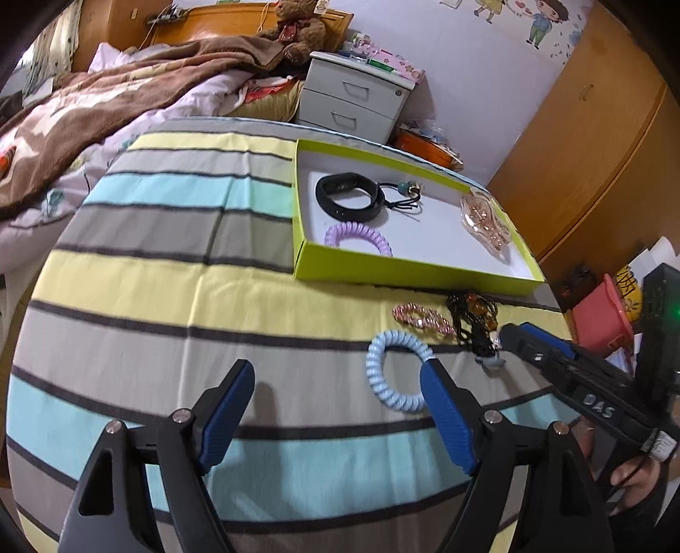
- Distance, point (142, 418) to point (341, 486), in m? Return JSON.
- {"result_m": 0.108}
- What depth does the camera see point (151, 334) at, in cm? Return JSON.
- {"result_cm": 12.0}
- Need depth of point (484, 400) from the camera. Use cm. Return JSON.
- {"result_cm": 16.3}
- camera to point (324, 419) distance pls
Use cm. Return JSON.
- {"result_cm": 12.7}
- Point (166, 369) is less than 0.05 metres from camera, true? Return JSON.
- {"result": false}
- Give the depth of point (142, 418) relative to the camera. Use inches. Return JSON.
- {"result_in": 3.7}
